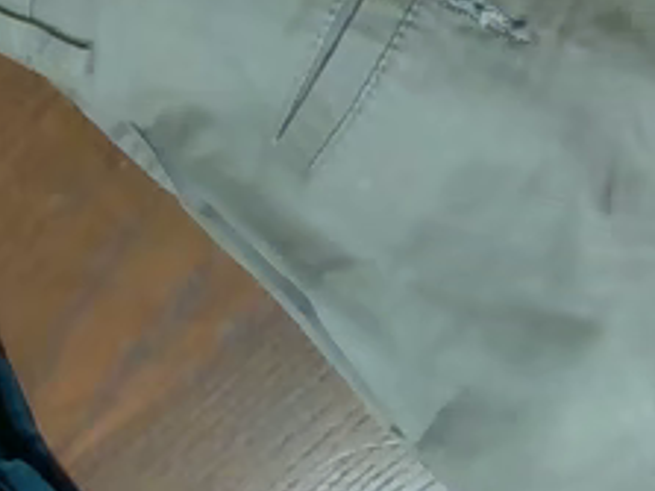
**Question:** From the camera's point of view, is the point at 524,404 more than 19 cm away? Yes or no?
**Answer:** yes

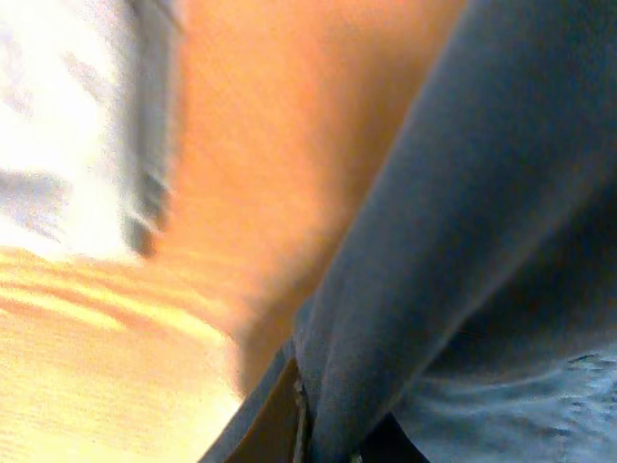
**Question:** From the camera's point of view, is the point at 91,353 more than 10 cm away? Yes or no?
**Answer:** yes

